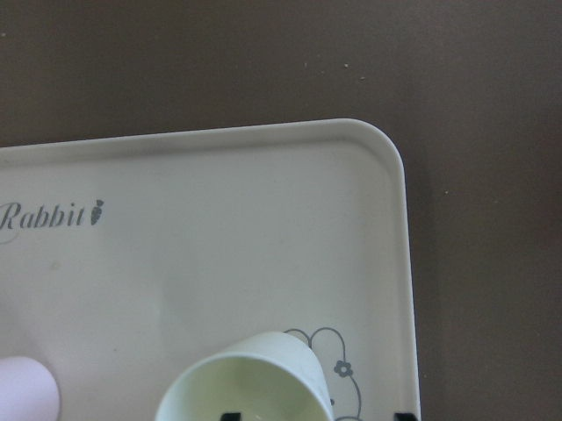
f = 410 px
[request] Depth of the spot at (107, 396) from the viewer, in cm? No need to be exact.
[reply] 26 cm
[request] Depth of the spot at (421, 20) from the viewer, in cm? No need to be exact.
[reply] 25 cm
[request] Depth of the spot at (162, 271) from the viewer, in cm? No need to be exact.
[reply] 26 cm
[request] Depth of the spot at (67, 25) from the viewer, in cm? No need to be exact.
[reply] 28 cm
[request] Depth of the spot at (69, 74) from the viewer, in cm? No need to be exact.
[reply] 28 cm
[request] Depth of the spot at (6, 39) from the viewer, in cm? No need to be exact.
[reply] 29 cm
